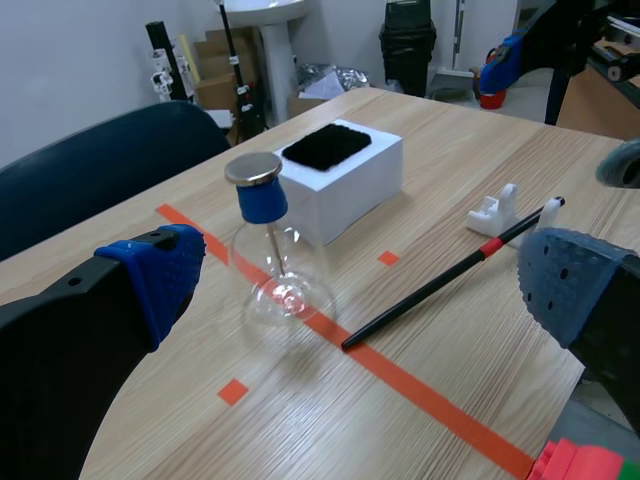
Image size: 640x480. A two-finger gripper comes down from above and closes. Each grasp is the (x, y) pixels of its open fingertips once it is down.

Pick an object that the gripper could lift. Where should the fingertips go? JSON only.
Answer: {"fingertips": [[236, 221], [299, 188]]}

